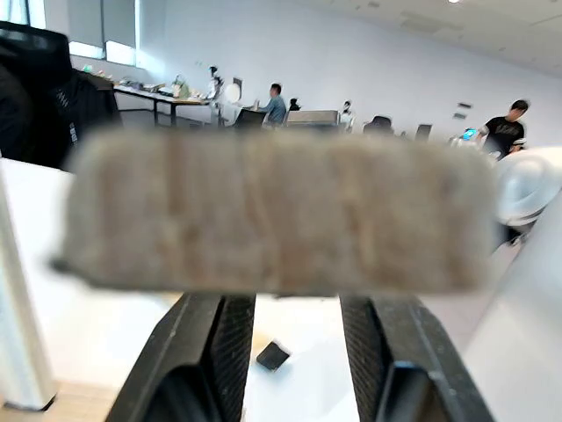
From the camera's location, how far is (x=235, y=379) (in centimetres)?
7.0

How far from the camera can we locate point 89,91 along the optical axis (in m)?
0.903

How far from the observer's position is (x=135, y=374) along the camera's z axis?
0.185 feet

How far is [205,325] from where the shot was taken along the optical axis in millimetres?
60

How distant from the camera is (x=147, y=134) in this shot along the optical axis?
0.164ft

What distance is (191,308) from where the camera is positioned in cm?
6.3

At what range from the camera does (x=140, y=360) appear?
0.058m
